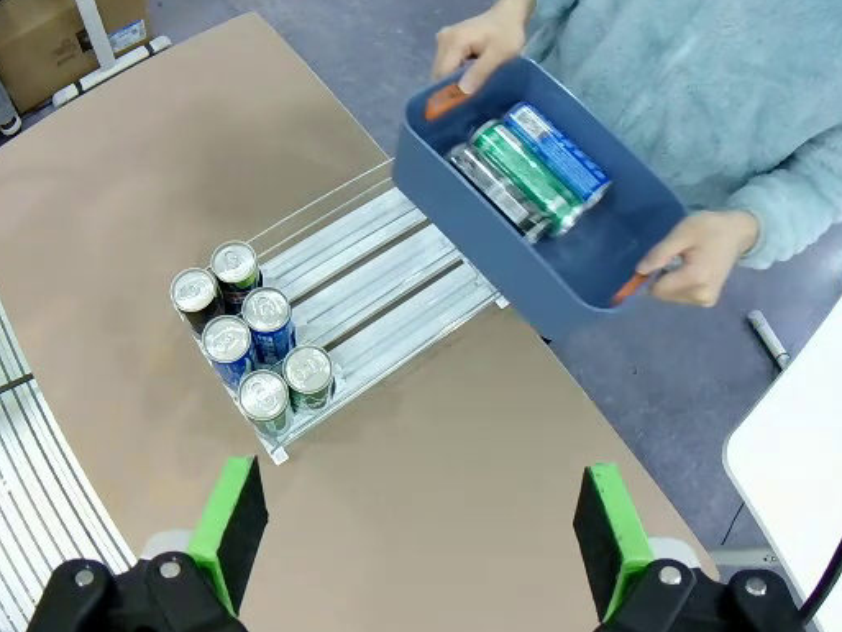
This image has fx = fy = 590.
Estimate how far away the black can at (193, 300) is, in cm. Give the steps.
True size ≈ 5.3 cm
Opposite edges: (178, 312), (216, 283)
Apparent size = √((216 - 178)² + (312 - 283)²) = 48 px
Depth = focal length × true size / apparent size = 590 × 5.3 / 48 = 65.1 cm
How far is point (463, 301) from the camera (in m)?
0.793
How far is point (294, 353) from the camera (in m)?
0.598
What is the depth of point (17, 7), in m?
1.484
